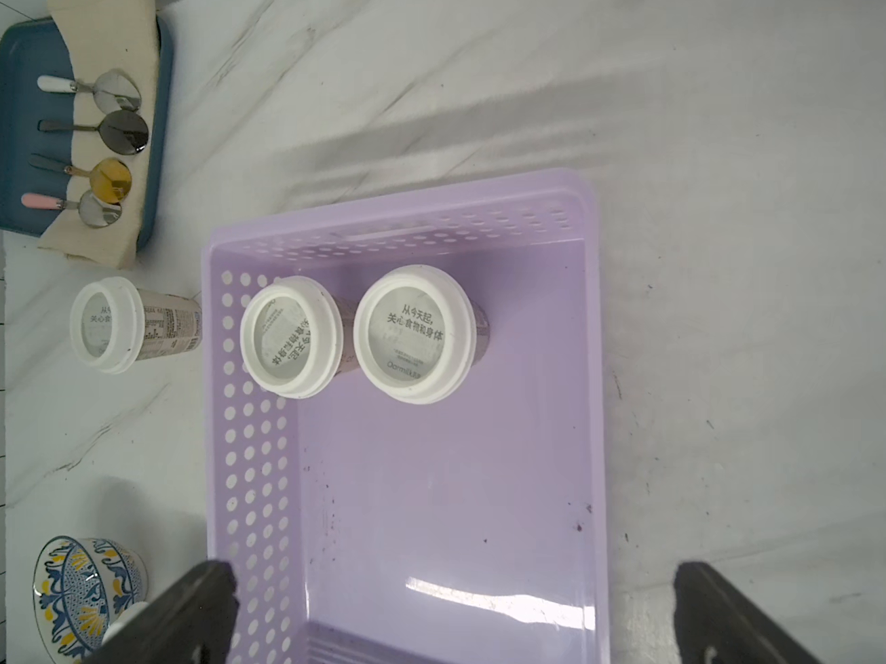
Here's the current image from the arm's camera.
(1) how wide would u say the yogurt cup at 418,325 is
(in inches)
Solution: Approximately 2.8 inches.
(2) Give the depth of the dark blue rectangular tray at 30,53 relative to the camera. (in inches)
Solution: Approximately 21.2 inches.
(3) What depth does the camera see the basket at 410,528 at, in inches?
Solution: Approximately 13.1 inches.
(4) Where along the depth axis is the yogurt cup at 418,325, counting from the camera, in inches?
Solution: Approximately 9.7 inches.
